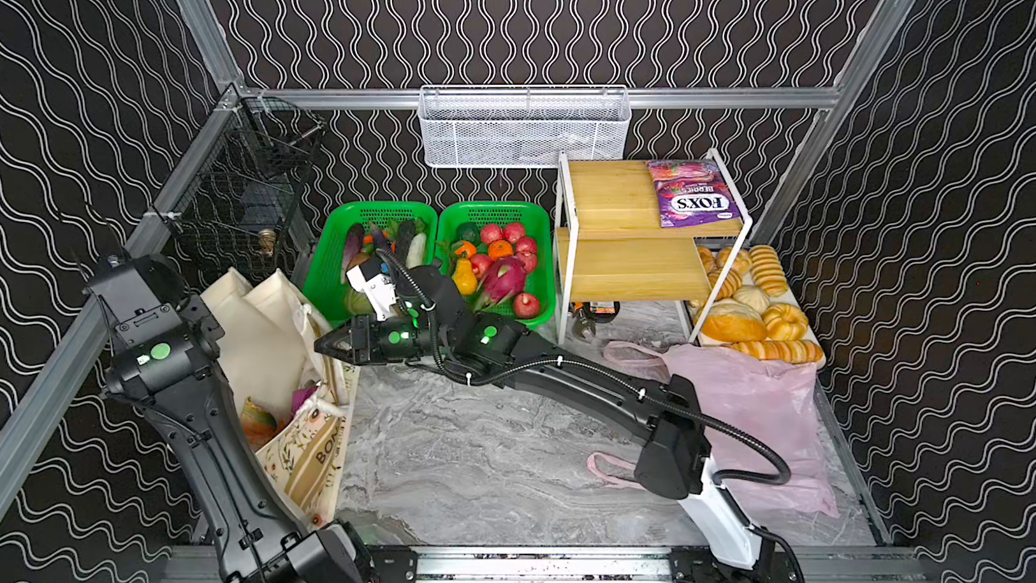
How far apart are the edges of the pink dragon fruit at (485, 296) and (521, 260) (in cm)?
11.4
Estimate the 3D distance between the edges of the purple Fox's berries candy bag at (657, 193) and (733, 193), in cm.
12.5
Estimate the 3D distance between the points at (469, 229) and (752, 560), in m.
0.853
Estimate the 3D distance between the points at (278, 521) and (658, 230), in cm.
65.6
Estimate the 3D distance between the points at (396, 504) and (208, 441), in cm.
49.6
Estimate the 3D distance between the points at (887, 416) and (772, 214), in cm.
52.8
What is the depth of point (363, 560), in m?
0.704
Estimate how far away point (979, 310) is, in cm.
66.0
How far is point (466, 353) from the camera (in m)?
0.567
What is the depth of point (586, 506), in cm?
83.1
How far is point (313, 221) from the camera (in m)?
1.228
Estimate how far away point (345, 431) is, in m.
0.909
